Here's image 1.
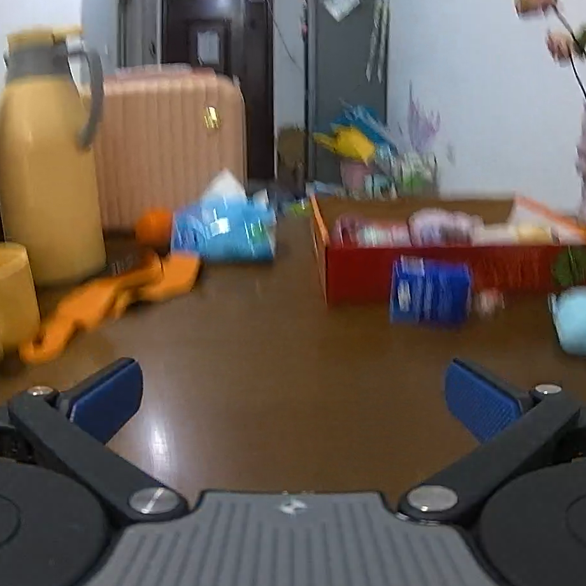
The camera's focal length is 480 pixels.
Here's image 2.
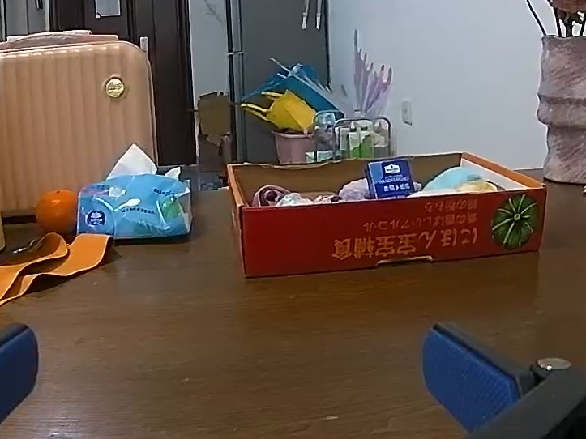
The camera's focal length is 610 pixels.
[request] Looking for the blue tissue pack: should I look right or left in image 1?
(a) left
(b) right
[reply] (b)
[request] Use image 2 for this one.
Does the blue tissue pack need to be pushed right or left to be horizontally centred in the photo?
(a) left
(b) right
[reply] (b)
